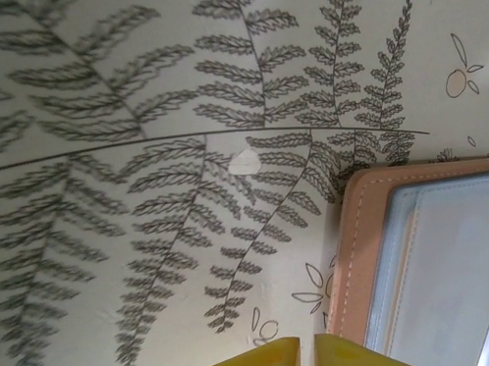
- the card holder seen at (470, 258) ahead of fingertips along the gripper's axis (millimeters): 37
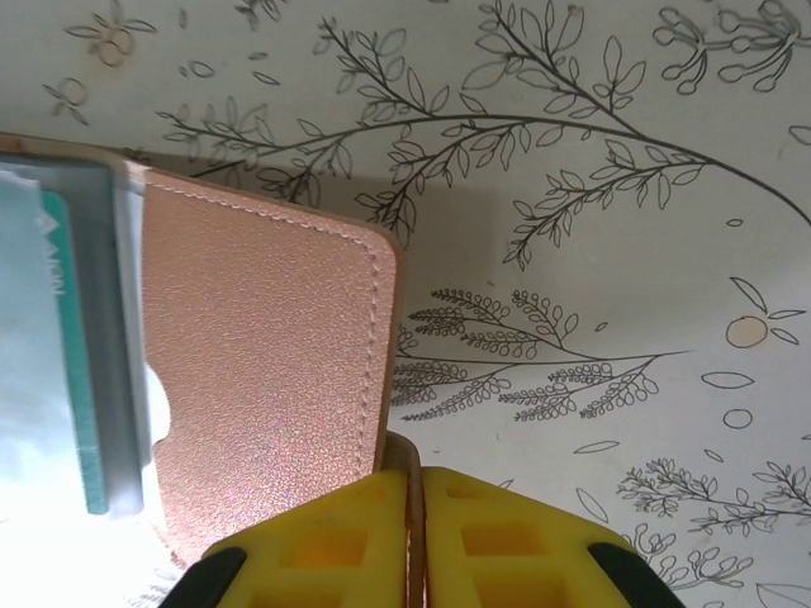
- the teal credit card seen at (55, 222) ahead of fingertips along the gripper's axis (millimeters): 29
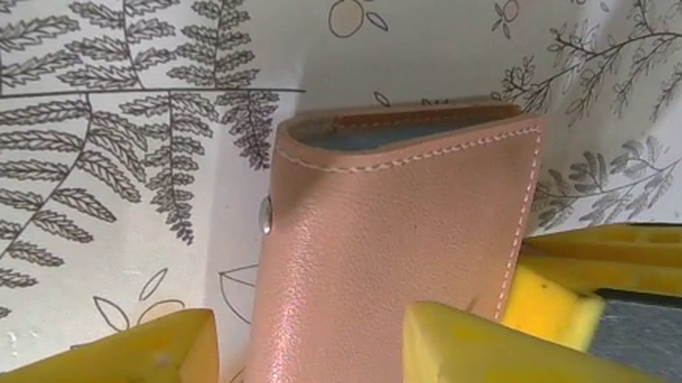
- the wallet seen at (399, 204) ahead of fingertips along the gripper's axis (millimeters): 24
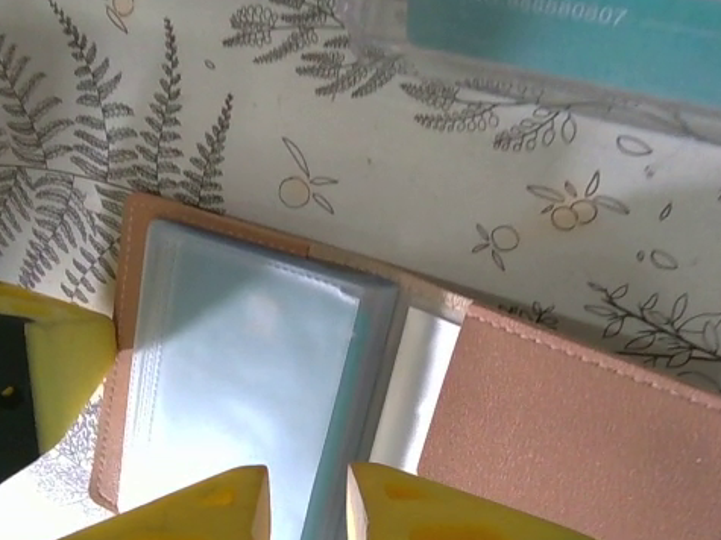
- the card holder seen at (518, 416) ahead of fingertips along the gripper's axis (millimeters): 26
